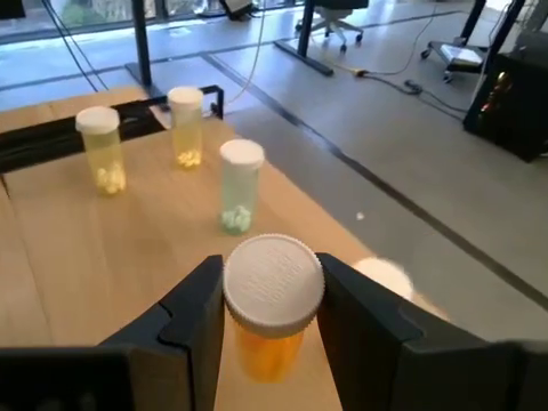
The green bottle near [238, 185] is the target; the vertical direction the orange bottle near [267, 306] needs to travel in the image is up.
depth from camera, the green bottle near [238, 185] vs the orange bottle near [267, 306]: farther
